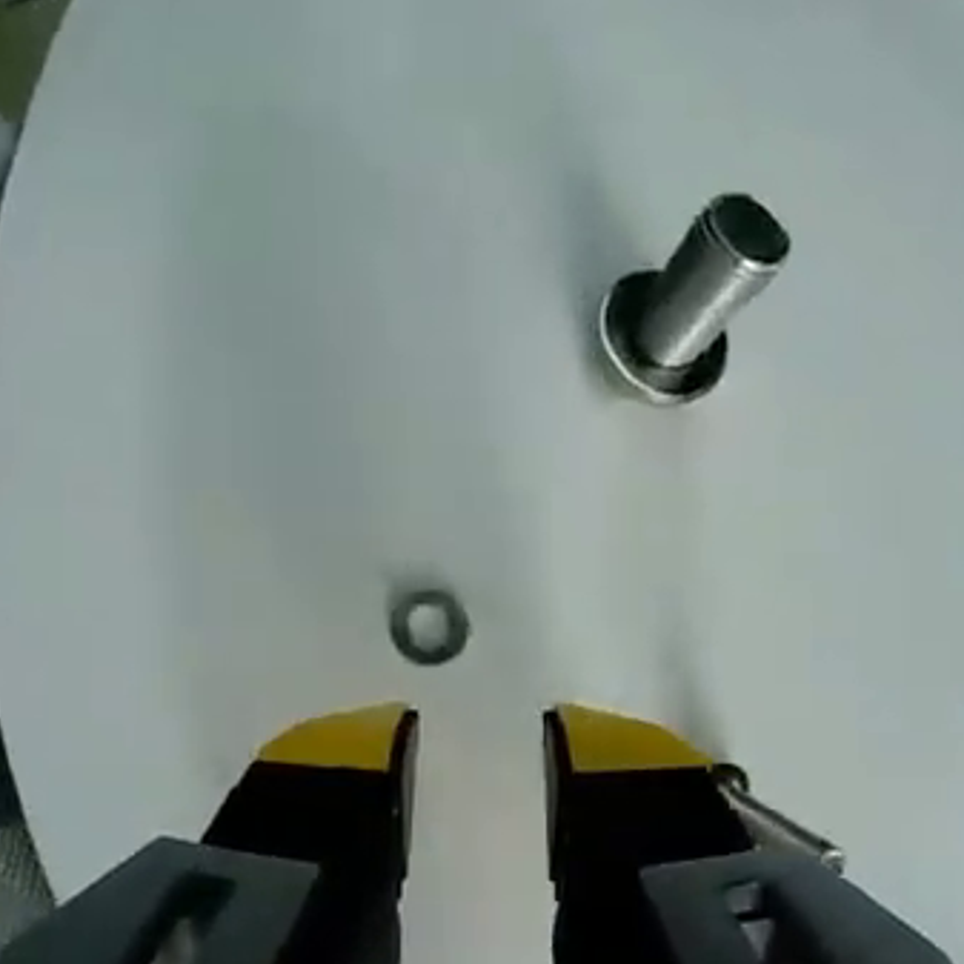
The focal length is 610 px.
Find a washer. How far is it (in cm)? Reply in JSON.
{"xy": [427, 625], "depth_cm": 14.2}
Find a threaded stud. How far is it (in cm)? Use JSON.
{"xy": [696, 293], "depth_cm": 11.2}
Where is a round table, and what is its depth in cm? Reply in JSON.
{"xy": [238, 187], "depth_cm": 17.0}
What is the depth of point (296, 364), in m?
0.156
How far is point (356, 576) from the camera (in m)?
0.144
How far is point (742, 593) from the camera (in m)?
0.146
